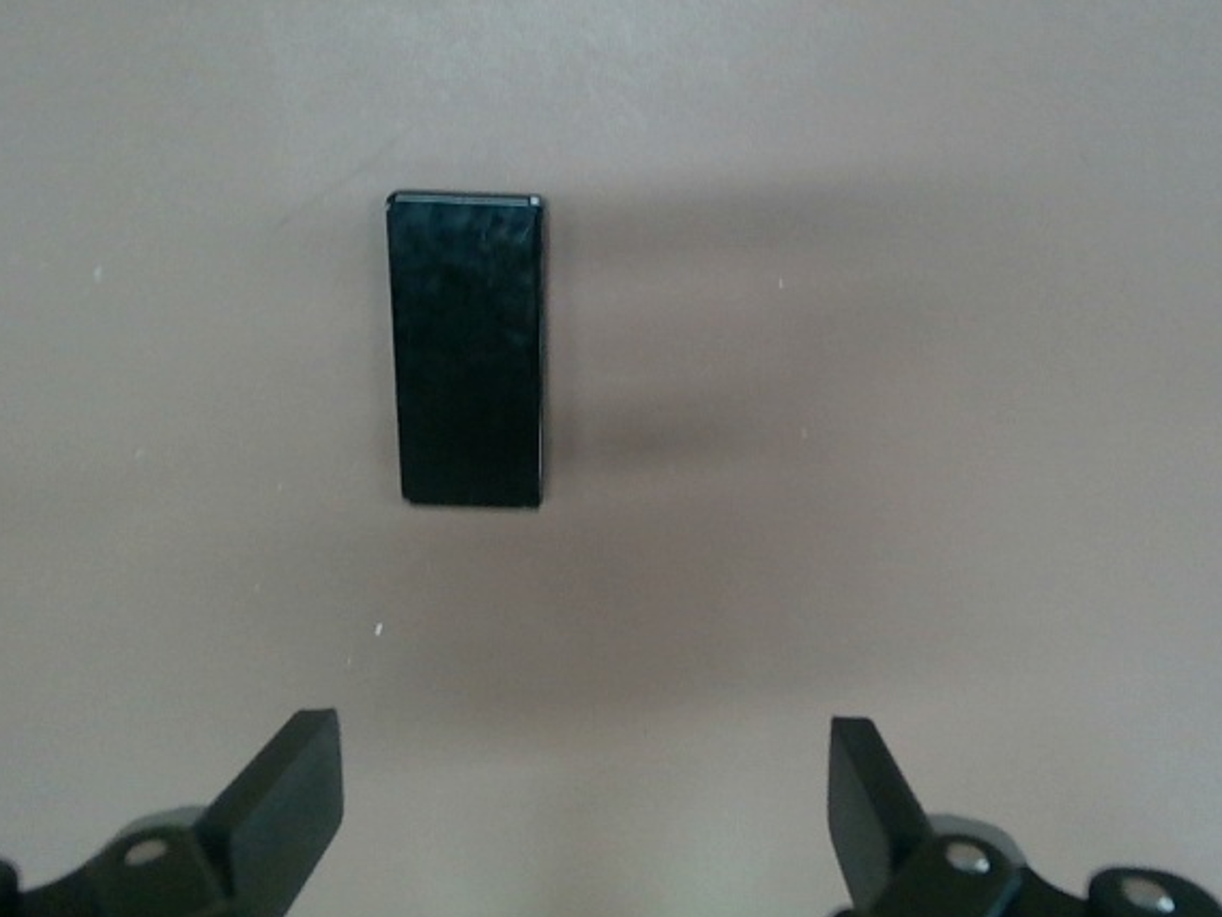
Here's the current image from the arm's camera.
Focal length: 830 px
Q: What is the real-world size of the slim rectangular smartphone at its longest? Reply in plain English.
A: 155 millimeters or so.
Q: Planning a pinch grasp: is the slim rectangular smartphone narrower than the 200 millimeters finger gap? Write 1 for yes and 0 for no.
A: 1
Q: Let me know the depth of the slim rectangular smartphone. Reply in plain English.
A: Maybe 380 millimeters.
